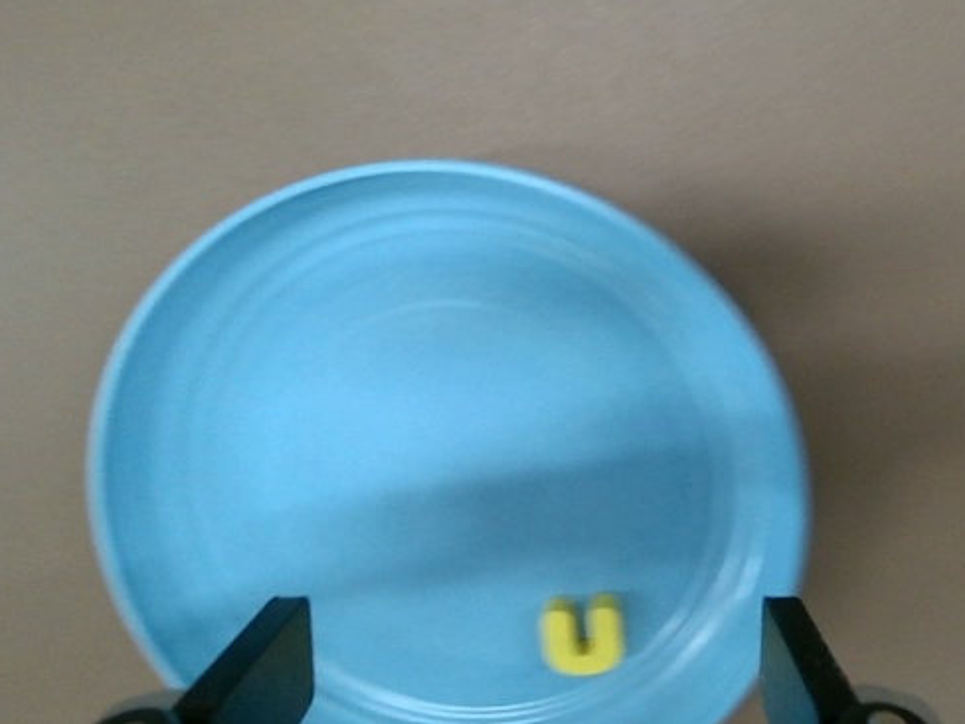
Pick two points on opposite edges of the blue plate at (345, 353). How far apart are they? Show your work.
True span ≈ 19.5 cm
Opposite edges: (87, 475), (805, 475)
Apparent span = 805 − 87 = 718 px
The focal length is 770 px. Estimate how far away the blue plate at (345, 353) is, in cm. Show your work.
Depth = focal length × true span / apparent span = 770 × 19.5 / 718 = 20.9 cm
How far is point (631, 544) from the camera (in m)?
0.230
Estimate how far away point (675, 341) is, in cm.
20.9
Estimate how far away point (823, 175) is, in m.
0.210
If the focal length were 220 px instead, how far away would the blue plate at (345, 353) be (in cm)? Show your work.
Depth = focal length × true span / apparent span = 220 × 19.5 / 718 = 6.0 cm
